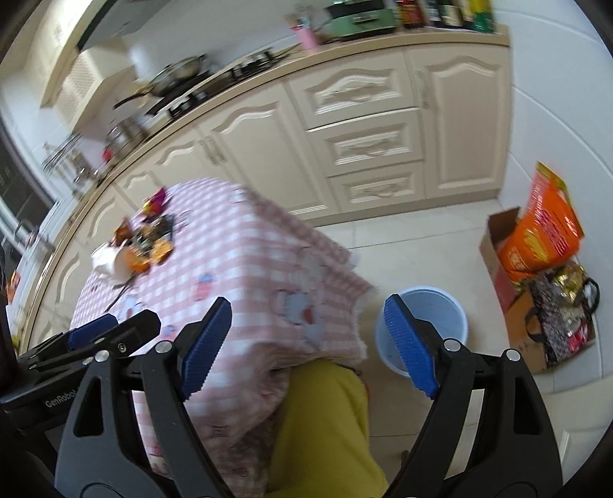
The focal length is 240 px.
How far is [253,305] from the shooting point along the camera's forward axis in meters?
0.197

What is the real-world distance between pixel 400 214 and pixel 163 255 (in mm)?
1028

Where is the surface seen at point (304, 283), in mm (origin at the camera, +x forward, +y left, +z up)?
(263, 4, -53)

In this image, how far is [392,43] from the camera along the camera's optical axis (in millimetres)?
497

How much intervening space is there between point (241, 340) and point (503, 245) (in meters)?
0.902

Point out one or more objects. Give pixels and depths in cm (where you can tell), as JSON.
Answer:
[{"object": "bin", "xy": [452, 306], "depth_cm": 52.4}, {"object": "cardboard box", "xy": [495, 242]}]

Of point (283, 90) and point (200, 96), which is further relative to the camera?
point (200, 96)

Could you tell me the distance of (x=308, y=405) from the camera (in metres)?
0.279

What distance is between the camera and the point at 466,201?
942 millimetres

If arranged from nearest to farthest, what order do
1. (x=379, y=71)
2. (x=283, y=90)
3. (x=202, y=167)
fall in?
1. (x=379, y=71)
2. (x=283, y=90)
3. (x=202, y=167)

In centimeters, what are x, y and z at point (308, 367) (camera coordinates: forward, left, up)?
(31.8, -0.1, -19.9)

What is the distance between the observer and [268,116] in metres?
0.758

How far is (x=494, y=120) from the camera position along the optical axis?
1.966 feet

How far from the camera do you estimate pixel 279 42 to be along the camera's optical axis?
36.16 inches

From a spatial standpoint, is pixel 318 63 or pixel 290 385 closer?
pixel 290 385

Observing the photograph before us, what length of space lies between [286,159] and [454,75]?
709mm

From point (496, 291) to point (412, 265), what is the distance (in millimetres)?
376

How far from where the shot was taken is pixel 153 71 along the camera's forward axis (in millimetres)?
1009
